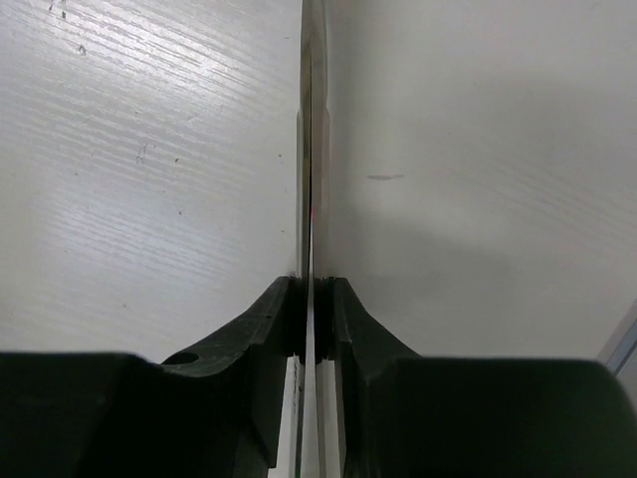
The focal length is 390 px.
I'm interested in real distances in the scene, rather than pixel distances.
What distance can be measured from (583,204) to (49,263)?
20.3cm

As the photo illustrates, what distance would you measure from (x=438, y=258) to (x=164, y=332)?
0.114m

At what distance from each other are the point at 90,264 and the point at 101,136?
0.050 metres

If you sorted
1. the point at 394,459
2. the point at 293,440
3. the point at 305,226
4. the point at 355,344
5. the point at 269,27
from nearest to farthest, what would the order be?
1. the point at 394,459
2. the point at 355,344
3. the point at 269,27
4. the point at 305,226
5. the point at 293,440

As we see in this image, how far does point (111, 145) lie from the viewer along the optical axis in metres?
0.136

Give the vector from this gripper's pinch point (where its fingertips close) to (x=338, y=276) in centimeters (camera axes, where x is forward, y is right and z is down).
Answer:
(0.1, 1.0, -0.4)

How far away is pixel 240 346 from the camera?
0.273ft

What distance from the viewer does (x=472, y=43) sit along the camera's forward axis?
12.4 cm

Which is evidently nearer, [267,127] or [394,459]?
[394,459]

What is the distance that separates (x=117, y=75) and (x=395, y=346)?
123 mm

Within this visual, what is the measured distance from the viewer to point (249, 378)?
0.246 feet

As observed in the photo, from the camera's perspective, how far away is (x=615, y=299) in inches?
5.94

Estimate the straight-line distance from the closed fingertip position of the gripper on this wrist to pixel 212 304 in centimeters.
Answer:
4.1

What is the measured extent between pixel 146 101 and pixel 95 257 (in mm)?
64

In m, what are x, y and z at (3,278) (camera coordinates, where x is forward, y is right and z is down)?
(0.154, -0.129, 0.017)

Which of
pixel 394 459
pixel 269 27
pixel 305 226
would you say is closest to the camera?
pixel 394 459

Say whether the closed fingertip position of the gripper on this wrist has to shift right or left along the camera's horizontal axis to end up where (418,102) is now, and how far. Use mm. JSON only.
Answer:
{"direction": "right", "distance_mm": 36}

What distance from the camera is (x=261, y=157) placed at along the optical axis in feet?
0.448

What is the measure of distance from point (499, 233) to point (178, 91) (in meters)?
0.124

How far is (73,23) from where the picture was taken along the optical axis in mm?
124

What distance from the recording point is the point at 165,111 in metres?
0.132

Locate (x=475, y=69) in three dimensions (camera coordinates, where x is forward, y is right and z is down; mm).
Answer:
(126, 48, -54)

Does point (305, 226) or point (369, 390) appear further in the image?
point (305, 226)

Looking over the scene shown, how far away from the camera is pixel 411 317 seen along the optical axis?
15.5 cm

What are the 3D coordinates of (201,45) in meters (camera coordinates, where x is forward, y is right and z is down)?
(0.126, -0.041, -0.062)

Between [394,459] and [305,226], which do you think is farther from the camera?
[305,226]

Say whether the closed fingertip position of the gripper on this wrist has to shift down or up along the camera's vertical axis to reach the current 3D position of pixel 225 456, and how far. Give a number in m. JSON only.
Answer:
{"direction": "down", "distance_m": 0.019}
